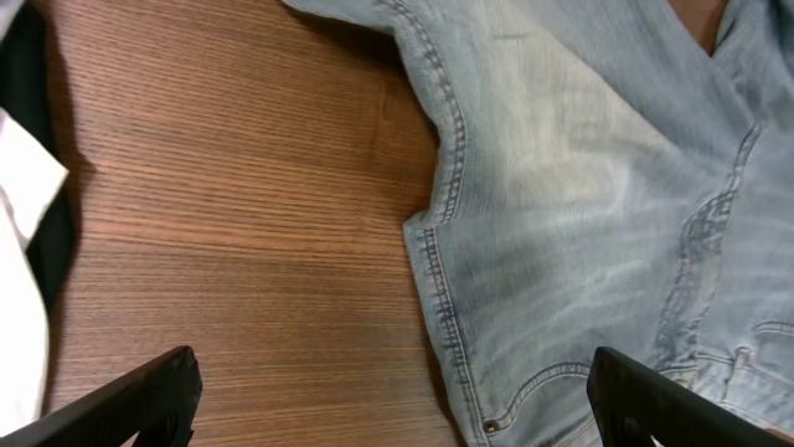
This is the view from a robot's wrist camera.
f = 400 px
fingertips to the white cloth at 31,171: 6 in
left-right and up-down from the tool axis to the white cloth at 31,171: left by 5 in / up by 1 in
